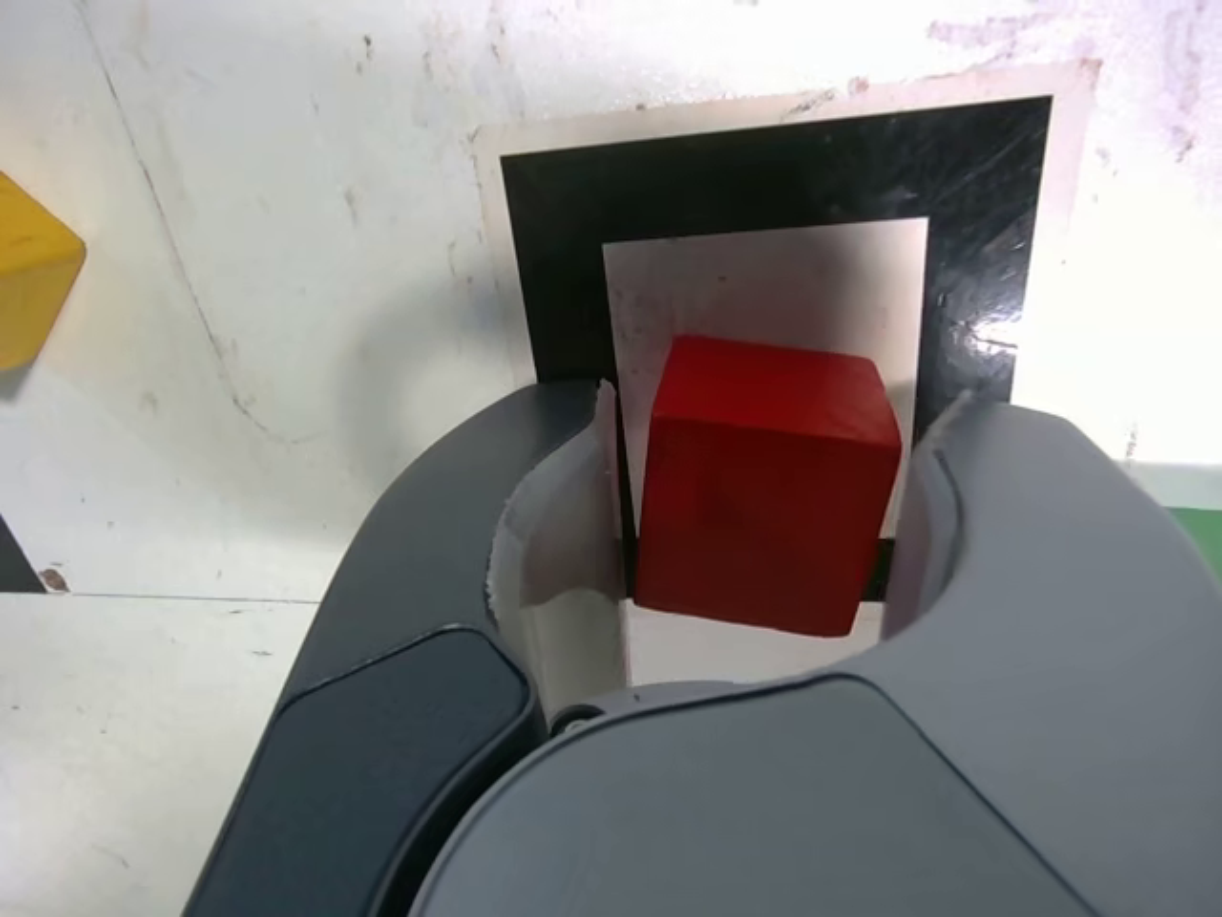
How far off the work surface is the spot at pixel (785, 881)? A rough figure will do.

12 cm

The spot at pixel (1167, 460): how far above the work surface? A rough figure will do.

0 cm

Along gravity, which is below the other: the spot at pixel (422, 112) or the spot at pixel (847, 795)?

the spot at pixel (422, 112)

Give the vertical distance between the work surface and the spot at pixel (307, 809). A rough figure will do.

11 cm

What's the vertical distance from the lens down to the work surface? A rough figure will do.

15 cm

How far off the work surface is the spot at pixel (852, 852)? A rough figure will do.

12 cm

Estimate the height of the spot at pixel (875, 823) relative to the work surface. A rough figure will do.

11 cm

